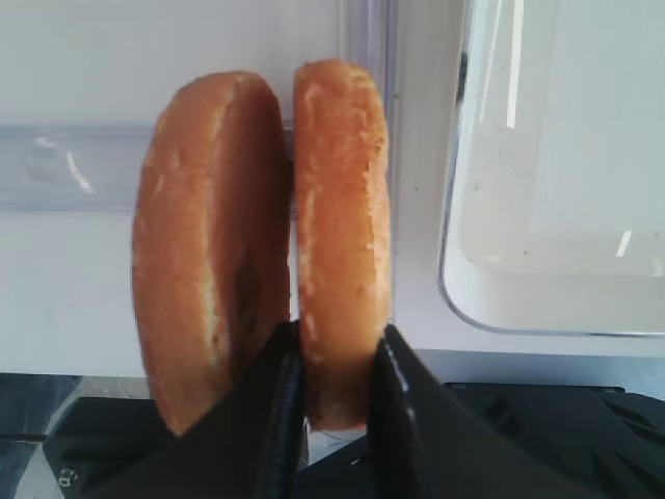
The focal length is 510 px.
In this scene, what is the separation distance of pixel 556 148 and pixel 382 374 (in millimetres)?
120

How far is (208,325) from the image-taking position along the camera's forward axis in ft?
0.33

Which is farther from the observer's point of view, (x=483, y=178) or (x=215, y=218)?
(x=483, y=178)

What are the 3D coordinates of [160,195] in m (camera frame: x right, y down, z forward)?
(-0.033, -0.006, 0.097)

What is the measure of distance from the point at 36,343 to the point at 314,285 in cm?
20.6

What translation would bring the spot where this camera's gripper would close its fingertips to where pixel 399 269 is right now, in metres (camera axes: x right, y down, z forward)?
(0.026, -0.010, 0.087)

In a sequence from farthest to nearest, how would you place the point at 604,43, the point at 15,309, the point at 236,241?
1. the point at 15,309
2. the point at 604,43
3. the point at 236,241

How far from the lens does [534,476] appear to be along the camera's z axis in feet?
0.20

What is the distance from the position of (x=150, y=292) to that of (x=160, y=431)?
0.20m

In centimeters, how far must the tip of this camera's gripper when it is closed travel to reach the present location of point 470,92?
9.1

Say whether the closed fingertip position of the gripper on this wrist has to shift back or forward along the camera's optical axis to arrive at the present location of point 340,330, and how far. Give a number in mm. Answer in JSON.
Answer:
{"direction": "back", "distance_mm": 25}

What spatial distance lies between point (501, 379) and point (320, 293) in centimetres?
47.5

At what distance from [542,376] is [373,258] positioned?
48.0 centimetres

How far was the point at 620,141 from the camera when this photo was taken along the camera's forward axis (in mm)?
175

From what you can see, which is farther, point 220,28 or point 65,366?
point 65,366

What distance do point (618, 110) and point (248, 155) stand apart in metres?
0.13

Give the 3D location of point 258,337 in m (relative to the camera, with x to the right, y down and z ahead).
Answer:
(-0.018, 0.027, 0.124)

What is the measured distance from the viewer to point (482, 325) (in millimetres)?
189

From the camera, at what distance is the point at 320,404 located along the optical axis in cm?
10.4

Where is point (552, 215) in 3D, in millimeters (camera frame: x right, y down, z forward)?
(82, -4, 191)

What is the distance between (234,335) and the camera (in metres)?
0.11

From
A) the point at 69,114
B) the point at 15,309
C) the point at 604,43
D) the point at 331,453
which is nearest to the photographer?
the point at 604,43

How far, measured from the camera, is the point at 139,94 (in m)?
0.18

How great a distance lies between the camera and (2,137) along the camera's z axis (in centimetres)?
18.8

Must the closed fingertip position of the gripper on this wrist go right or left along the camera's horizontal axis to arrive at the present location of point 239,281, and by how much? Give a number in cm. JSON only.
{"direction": "left", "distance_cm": 2.2}

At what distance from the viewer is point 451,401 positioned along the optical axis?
0.08 m
